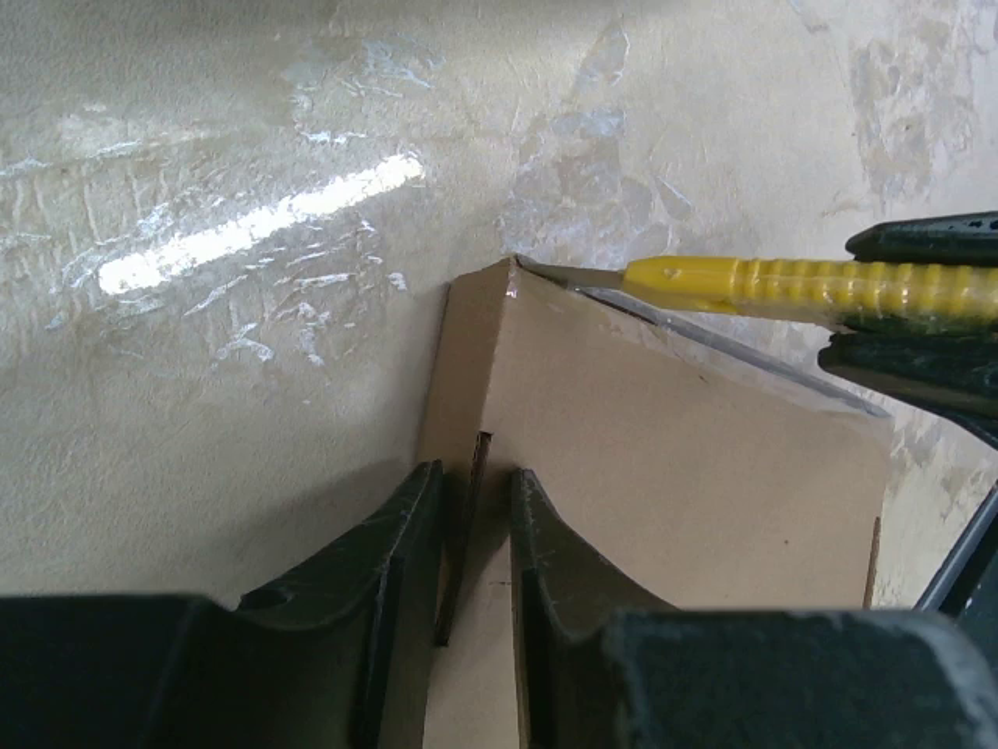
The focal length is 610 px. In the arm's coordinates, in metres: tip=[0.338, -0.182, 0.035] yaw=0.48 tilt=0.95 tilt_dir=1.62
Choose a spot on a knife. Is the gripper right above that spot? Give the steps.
Knife: pixel (778, 286)
Spot straight below the gripper: (475, 479)
Error right in the image ≈ 0.028 m
Error up in the image ≈ 0.042 m
Image right, in the arm's axes = (cos(yaw), sin(yaw)) = (cos(0.48), sin(0.48)) = (0.887, 0.462)
Image up, in the arm's axes = (-sin(yaw), cos(yaw)) = (-0.462, 0.887)
Move = error right × image right + error up × image up = 0.028 × (0.887, 0.462) + 0.042 × (-0.462, 0.887) = (0.005, 0.050) m
New position = tip + move = (0.338, -0.182) + (0.005, 0.050) = (0.343, -0.132) m
Distance to move = √(0.005² + 0.050²) = 0.050 m
Lined up (within 0.02 m)? 0.050 ≥ 0.02, so no
